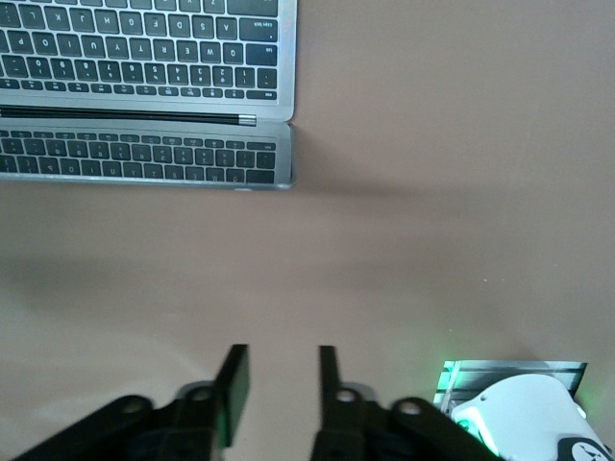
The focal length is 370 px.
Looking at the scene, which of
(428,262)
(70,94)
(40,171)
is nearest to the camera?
(70,94)

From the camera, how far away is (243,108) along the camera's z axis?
0.330 metres

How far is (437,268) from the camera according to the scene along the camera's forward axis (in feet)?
1.372

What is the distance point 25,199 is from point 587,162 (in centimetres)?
56.4

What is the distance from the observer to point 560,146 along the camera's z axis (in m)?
0.369

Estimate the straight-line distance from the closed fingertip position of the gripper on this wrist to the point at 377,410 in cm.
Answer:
5.7

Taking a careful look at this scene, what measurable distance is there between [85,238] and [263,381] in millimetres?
269

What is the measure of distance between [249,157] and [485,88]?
0.228 meters

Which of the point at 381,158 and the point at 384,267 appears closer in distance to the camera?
the point at 381,158

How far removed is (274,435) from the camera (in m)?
0.514

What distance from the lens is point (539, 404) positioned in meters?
0.450

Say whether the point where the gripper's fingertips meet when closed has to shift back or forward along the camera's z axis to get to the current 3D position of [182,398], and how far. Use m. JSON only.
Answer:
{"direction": "back", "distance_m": 0.048}

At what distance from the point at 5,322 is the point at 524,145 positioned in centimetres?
59.0

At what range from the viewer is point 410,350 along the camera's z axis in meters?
0.465

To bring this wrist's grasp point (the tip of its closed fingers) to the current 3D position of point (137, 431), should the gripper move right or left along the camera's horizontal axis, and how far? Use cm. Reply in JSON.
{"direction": "left", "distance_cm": 3.8}

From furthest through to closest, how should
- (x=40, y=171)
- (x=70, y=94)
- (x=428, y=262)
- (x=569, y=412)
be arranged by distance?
(x=569, y=412) > (x=428, y=262) > (x=40, y=171) > (x=70, y=94)

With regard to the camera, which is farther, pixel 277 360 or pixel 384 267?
pixel 277 360

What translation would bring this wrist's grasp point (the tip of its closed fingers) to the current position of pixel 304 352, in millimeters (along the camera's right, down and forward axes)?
(4, 89, 293)

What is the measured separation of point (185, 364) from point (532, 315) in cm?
43.1

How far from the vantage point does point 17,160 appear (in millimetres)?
338

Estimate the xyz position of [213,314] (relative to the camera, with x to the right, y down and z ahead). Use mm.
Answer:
(-110, 95, 427)

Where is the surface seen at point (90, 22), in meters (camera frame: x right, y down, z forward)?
(-0.176, -0.168, 0.295)

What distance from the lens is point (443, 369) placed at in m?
0.481

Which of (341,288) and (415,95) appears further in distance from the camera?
(341,288)

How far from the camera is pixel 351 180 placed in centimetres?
37.1

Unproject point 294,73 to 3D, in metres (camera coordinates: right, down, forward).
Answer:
(-0.013, -0.138, 0.321)

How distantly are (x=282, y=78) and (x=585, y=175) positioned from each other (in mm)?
325
